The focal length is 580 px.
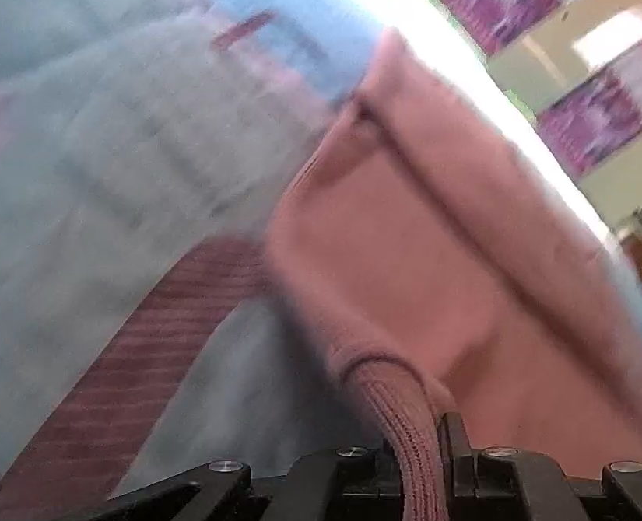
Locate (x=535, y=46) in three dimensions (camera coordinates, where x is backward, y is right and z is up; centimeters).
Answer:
(-240.6, 92.9, 97.6)

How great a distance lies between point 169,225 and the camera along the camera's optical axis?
0.743 ft

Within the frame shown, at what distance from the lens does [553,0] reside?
2.271m

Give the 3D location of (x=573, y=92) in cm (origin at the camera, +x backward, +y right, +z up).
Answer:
(-246.3, 113.0, 79.0)

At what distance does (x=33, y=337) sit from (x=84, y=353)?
1.7cm

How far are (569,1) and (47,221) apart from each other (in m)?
2.618

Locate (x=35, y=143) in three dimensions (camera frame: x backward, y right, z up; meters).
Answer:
(-0.201, -0.109, 0.044)

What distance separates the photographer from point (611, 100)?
7.966 ft

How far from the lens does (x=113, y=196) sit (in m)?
0.215

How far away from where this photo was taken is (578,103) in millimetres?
2483

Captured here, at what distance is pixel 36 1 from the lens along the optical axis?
236mm

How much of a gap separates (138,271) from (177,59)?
0.446ft

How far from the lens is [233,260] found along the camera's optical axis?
0.776 feet

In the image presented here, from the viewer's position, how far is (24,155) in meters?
0.195

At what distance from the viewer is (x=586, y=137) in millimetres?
2556

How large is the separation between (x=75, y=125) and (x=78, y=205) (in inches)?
1.57
